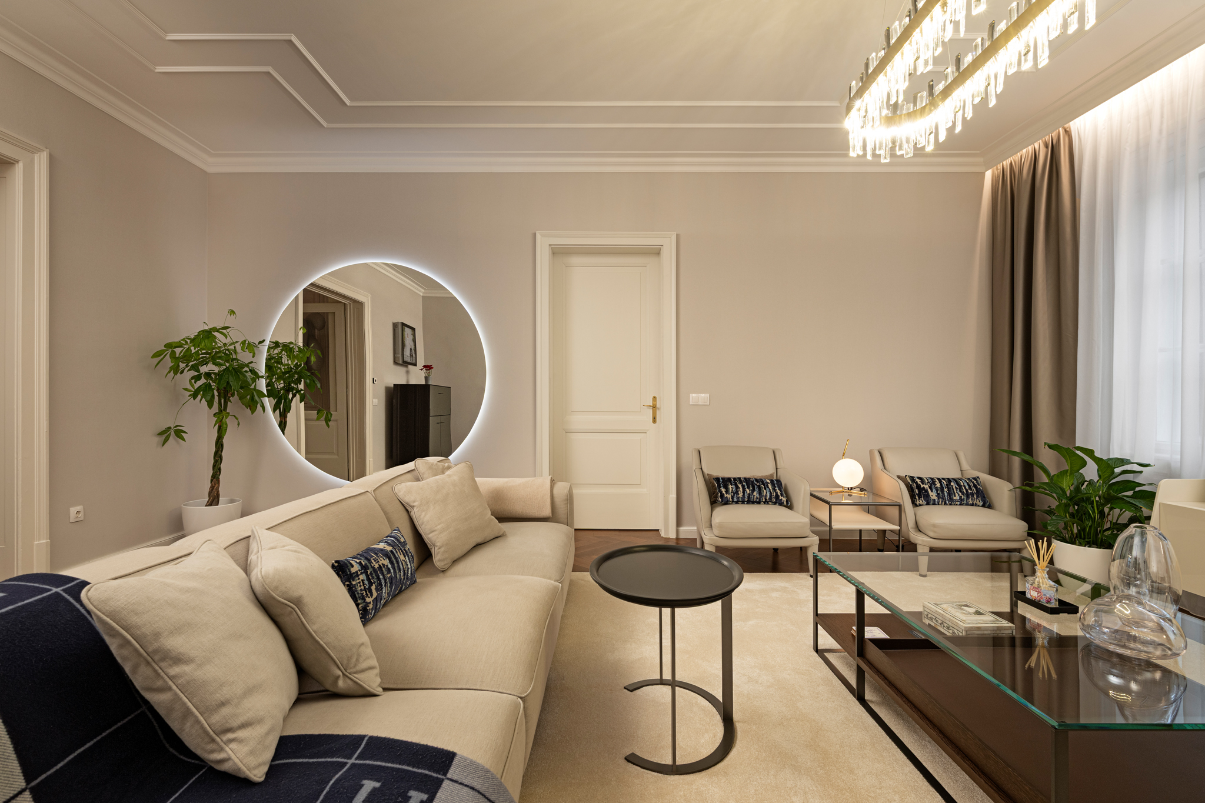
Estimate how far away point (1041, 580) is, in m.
1.70
